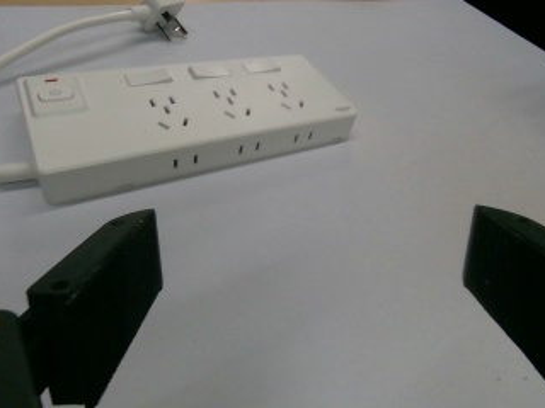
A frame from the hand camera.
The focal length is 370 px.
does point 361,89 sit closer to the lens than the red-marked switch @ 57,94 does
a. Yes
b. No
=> b
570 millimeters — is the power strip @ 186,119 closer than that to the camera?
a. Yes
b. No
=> a
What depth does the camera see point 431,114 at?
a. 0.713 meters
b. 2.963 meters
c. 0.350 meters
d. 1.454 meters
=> c
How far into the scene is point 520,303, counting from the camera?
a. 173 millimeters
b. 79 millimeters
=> b
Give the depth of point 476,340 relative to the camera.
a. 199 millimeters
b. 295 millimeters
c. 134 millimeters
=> a
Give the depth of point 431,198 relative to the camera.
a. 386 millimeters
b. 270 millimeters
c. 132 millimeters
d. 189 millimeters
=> b
